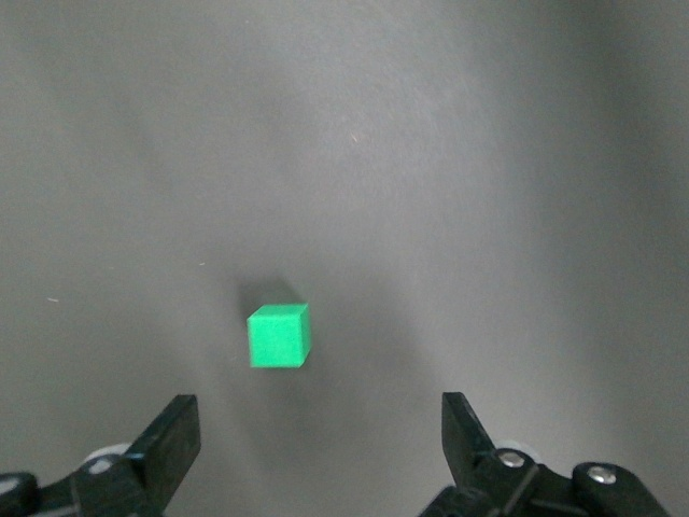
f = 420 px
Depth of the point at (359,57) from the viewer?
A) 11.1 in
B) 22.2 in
A
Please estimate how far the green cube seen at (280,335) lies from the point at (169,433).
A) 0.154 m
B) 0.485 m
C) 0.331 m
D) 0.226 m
A
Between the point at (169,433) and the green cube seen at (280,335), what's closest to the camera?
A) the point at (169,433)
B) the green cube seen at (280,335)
A
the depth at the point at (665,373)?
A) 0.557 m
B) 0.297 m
B
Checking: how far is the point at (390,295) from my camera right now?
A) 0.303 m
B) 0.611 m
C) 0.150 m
A
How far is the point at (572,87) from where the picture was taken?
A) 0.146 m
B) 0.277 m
B
